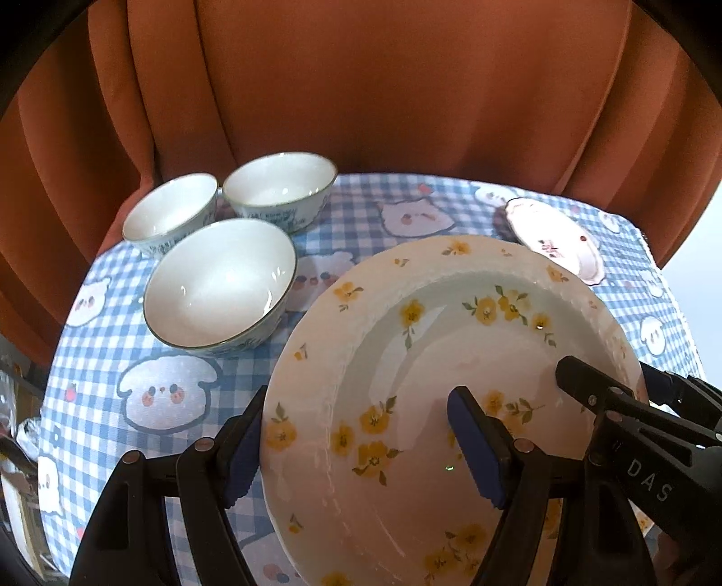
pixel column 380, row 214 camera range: 344 millimetres
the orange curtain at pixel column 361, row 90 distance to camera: 278 millimetres
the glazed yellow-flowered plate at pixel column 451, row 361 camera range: 131 millimetres
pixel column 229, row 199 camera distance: 237 millimetres
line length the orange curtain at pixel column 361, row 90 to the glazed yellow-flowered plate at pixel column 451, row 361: 353 millimetres
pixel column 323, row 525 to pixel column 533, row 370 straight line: 126 millimetres
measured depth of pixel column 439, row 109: 307 millimetres
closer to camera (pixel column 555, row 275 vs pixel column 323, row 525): Pixel column 323, row 525
